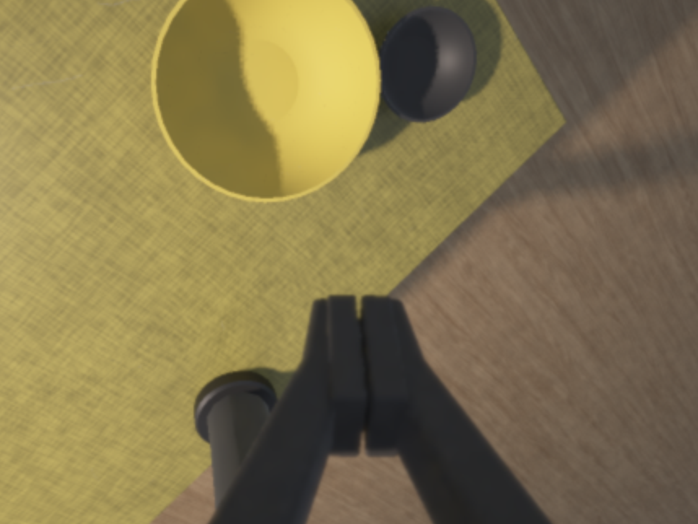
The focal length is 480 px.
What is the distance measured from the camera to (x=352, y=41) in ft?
1.203

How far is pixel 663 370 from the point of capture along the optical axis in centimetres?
211.6

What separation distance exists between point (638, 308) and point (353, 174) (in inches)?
70.52

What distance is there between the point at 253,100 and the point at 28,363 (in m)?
0.315

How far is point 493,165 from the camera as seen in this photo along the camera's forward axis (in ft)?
1.682

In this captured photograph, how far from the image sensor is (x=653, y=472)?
2.446 meters

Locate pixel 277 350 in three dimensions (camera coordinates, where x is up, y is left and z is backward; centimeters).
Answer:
(-9.3, 7.9, -51.7)

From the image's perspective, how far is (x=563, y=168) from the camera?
149.2cm

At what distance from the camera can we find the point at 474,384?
5.789 feet

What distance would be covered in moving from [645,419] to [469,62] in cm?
229.0

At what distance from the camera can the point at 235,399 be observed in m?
0.489

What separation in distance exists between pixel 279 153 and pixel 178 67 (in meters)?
0.106

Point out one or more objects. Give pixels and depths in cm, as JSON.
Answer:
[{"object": "bowl", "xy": [266, 80], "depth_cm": 39.1}]

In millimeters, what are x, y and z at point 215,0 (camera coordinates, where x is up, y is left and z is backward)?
(188, 97, -330)

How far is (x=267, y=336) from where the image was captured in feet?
1.656
